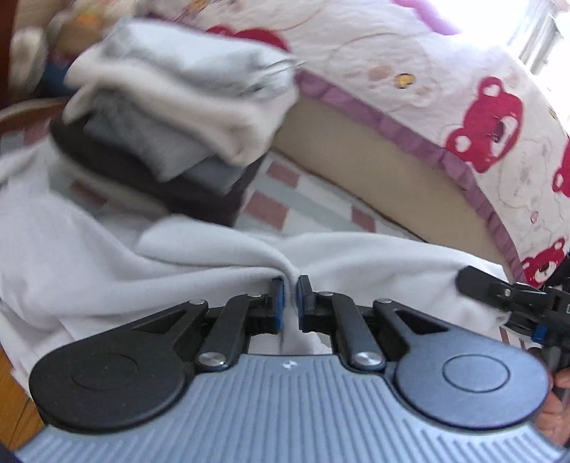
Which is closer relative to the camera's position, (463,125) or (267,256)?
(267,256)

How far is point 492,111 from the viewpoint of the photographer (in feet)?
1.463

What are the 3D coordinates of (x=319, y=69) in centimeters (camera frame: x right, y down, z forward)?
(6.3, -31.9, 48.5)

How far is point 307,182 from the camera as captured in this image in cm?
57.4

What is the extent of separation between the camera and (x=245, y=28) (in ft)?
1.501

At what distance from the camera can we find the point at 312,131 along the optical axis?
590 millimetres

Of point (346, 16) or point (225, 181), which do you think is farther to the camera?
point (346, 16)

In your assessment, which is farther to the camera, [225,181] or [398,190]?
[398,190]

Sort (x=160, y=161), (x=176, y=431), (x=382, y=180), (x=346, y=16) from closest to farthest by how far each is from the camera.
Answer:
(x=176, y=431) < (x=160, y=161) < (x=346, y=16) < (x=382, y=180)

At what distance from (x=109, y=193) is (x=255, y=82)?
0.231 m

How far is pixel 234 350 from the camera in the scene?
2.55 inches

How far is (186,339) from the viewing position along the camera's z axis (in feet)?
0.237

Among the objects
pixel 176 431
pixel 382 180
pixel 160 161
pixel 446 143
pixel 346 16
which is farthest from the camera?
pixel 382 180

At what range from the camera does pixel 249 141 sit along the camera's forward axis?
242mm

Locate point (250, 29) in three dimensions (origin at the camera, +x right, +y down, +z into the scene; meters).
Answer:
(-0.084, -0.418, 0.458)

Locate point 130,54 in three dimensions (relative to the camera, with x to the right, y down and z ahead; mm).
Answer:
(-164, -175, 196)

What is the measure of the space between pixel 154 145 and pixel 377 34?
1.598 feet

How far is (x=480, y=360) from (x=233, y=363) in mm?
67

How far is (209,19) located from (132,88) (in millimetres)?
425

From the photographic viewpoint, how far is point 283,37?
461 mm

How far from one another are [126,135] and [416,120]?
1.771ft

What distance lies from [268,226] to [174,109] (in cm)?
24.2

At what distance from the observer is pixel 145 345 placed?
62 mm
